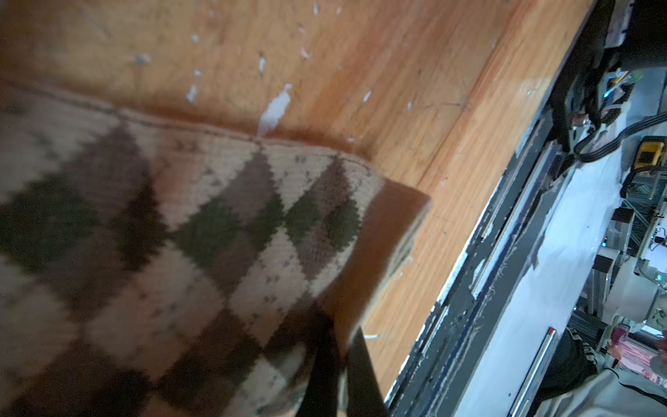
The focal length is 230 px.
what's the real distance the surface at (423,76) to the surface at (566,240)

339 mm.

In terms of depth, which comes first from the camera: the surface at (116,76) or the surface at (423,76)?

The surface at (116,76).

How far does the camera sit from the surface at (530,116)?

157 mm.

